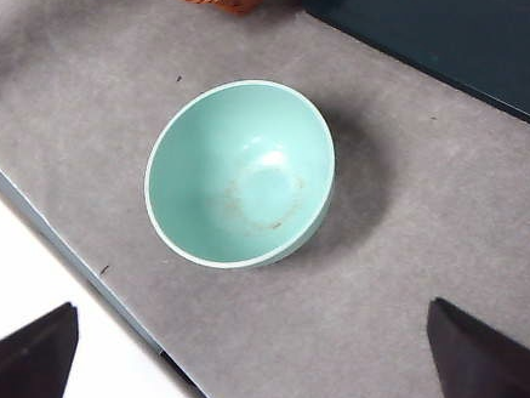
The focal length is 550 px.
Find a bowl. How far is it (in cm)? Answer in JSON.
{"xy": [240, 174], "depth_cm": 38.2}
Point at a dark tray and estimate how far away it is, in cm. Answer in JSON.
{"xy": [486, 6], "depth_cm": 36.5}
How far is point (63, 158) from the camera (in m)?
0.446
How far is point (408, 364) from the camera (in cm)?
30.7
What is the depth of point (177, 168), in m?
0.361
